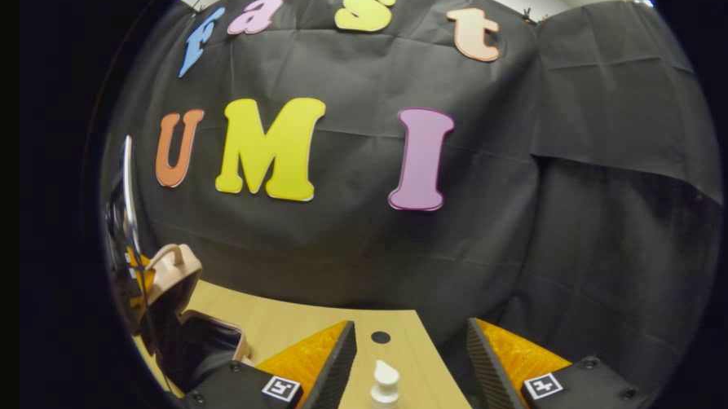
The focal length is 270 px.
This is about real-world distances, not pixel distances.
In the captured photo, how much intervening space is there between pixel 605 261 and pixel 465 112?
0.617 meters

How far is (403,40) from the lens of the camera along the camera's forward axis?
26.86 inches

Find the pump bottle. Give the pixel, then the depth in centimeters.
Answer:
(384,393), 28.4 centimeters

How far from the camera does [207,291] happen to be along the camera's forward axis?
75.2 centimetres

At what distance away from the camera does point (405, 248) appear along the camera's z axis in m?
0.743

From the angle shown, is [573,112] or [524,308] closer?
[573,112]

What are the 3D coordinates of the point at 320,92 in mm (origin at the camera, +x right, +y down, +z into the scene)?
(-130, -357, 691)

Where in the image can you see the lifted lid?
(174,278)

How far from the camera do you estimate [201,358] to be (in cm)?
40.8

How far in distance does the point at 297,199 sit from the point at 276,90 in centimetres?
36.7

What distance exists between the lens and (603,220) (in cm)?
50.0

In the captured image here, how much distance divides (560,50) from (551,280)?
920 millimetres

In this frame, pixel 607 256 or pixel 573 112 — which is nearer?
pixel 607 256

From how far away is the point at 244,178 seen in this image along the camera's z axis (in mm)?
721

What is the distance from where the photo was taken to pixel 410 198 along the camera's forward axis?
706 millimetres

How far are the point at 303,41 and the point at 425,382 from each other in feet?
3.585

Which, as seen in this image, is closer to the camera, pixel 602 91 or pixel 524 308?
pixel 602 91

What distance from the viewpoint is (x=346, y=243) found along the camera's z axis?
730 millimetres

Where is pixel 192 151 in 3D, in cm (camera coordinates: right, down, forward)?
(-55.0, -20.0, 70.9)
